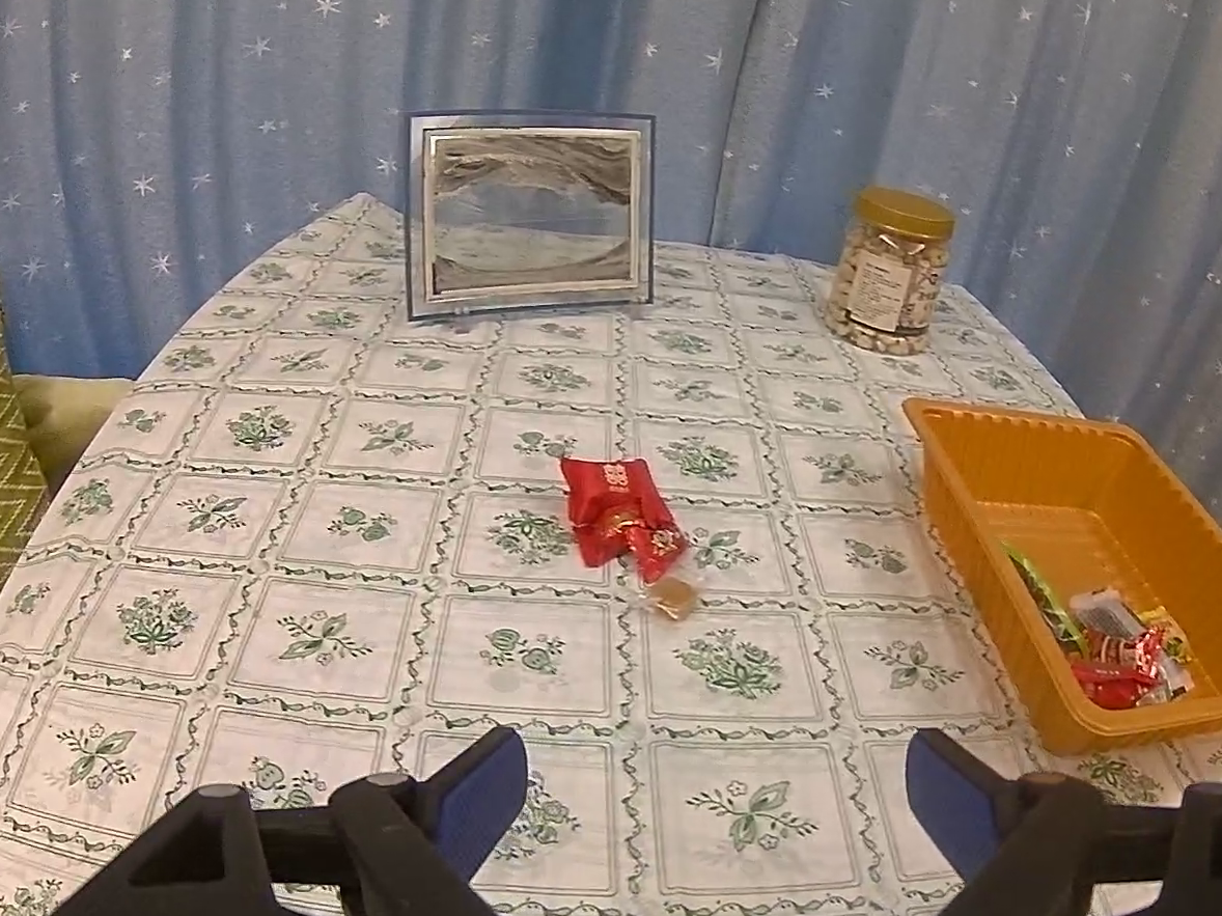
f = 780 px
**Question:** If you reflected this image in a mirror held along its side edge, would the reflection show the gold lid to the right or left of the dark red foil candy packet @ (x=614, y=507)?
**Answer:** left

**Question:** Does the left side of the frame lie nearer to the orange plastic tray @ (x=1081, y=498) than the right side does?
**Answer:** no

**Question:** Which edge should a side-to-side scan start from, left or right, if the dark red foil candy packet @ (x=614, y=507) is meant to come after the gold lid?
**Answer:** right

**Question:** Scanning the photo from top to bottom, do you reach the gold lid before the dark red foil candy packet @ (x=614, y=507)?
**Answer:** yes

